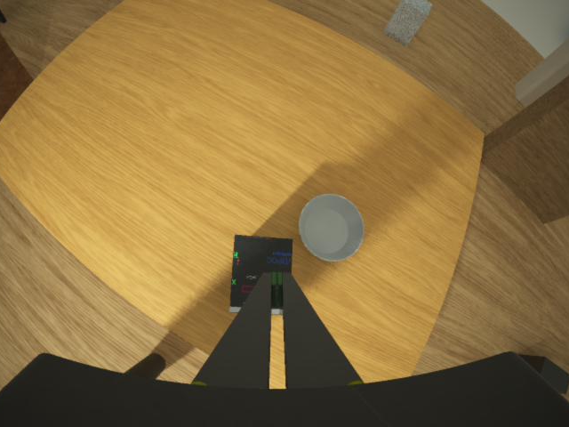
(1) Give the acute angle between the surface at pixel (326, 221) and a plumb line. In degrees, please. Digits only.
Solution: 90
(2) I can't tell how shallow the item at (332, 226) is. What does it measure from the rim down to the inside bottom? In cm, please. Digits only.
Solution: 3.9
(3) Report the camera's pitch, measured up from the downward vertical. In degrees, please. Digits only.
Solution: 18
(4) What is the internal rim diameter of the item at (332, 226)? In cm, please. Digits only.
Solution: 13.7
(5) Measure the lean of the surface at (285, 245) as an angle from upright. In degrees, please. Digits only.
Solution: 90
